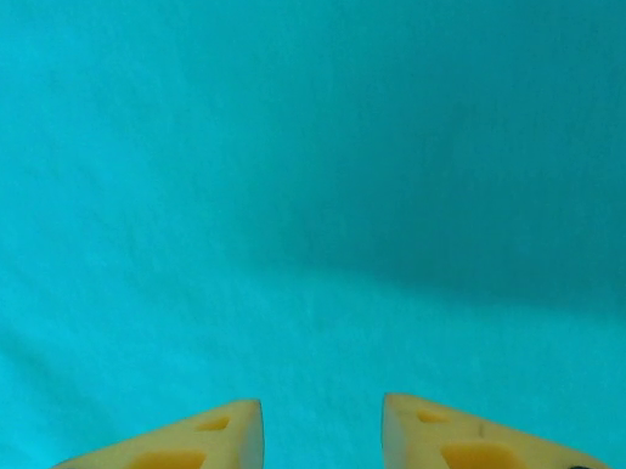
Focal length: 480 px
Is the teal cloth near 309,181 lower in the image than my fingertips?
No

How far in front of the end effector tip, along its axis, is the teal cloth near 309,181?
5.0cm

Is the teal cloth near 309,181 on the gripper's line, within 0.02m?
No

